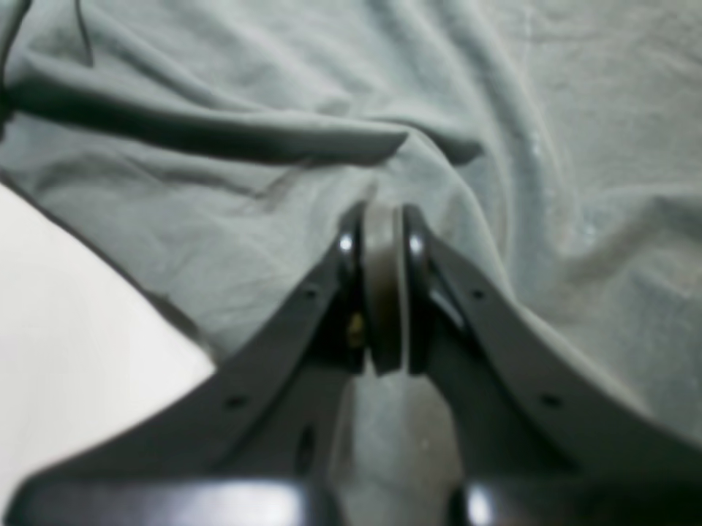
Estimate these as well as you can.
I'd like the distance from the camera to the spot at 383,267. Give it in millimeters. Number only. 94
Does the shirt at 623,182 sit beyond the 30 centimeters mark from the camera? no
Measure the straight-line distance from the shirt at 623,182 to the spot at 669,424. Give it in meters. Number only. 0.109
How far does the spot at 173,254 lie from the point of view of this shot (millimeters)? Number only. 187
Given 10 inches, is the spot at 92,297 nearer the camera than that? yes
